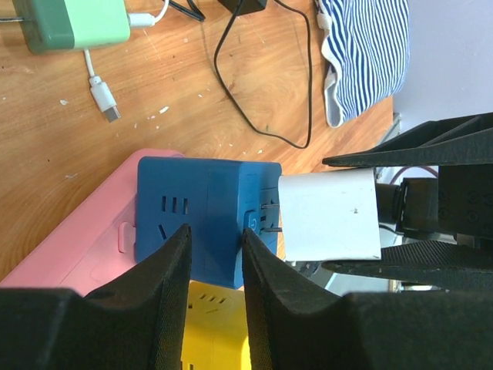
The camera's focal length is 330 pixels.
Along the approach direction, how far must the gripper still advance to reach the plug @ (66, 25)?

0.067 m.

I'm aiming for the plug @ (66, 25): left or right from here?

Left.

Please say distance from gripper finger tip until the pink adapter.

0.062 m.

